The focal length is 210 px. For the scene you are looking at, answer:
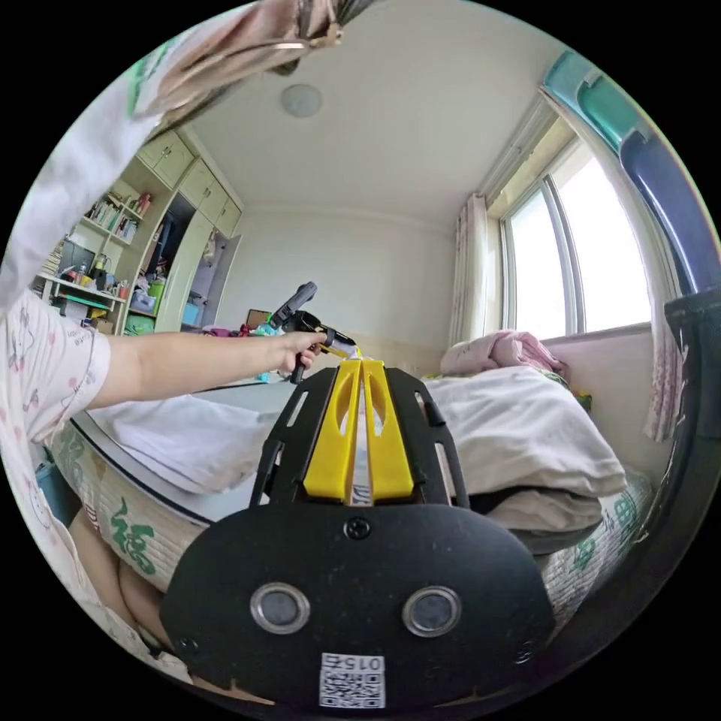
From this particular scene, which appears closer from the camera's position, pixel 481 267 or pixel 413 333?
pixel 481 267

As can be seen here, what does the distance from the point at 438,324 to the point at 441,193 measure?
6.848 ft

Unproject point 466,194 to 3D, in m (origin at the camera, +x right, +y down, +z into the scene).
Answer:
(1.564, -2.542, 2.306)

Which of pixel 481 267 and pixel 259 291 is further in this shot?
pixel 259 291

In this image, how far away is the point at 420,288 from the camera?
3.23 m

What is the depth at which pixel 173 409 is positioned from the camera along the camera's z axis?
20.80 inches

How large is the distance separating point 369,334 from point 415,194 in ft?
7.79

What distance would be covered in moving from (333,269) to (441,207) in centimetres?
208.5

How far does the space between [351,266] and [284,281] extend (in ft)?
3.79

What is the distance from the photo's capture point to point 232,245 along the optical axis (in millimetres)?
3180

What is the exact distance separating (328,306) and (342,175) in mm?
2116

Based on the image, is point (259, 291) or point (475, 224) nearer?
point (475, 224)

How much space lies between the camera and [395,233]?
3.25 meters

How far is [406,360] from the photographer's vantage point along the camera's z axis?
126.17 inches

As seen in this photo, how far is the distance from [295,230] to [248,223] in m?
1.09

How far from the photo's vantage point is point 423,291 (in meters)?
3.23

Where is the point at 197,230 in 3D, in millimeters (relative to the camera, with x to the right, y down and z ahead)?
(-2665, -2217, 2414)

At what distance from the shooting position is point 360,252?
325.7cm

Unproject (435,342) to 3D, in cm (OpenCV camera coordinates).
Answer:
(115.8, -37.4, 320.5)

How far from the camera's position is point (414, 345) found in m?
3.21

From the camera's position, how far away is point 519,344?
95.7cm
